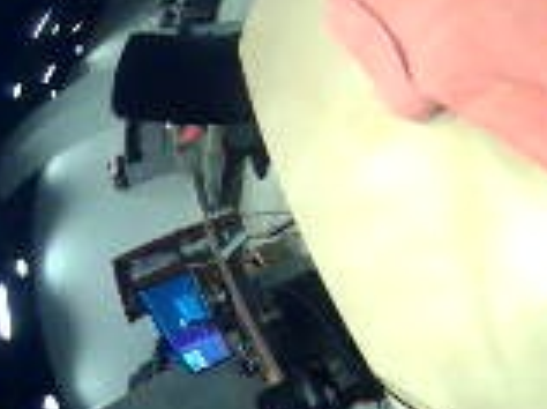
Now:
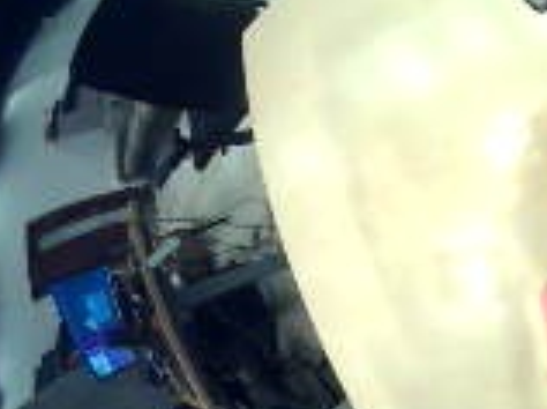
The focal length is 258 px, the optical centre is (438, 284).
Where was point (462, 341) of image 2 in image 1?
[384, 203]
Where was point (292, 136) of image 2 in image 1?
[270, 98]
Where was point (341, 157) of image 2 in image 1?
[291, 93]
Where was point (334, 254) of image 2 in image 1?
[301, 171]
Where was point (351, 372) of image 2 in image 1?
[335, 286]
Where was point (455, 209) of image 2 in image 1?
[348, 79]
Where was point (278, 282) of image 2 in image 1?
hidden
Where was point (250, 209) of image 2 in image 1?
hidden
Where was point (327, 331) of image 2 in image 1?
[313, 248]
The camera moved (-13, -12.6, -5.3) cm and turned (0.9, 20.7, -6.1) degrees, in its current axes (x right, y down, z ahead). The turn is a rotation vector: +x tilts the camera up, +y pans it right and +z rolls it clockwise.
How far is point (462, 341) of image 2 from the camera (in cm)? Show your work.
Match in image 1: (384, 203)
Lens distortion: small
Corrected for the turn = (384, 203) rotated by (-0.9, -20.7, 6.1) degrees = (285, 184)
Parallax in x = 285 - 462 = -177 px
Pixels from centre = 285 - 438 = -153 px
Depth = (focal length × move right - pixels from centre × move ahead) / parallax = (258 × (-13) - (-153) × (-5.3)) / (-177) = (-3354 - 810.9) / (-177) = -4164.9 / (-177) = 23.5 cm
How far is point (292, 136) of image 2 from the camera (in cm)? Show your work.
Match in image 1: (270, 98)
Lens distortion: too large to triangulate
Depth by eye ≈ 23.2 cm
